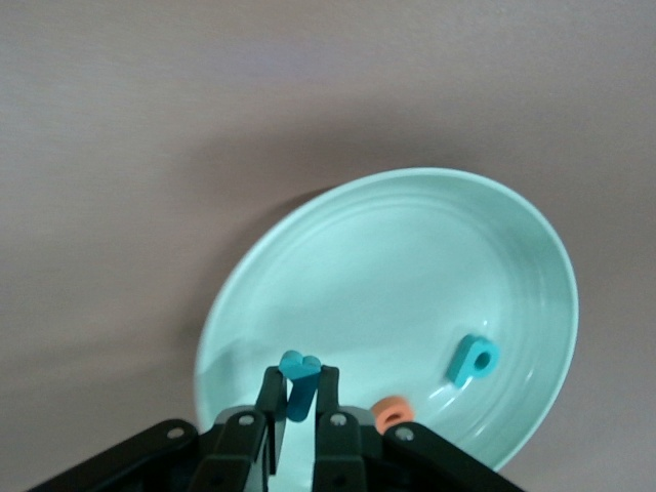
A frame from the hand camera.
(1) What distance separates the pale mint-green plate near (411,255) from the camera? Measure in centimetres. Don't use digits.
Solution: twenty centimetres
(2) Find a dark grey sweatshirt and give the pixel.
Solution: not in the image
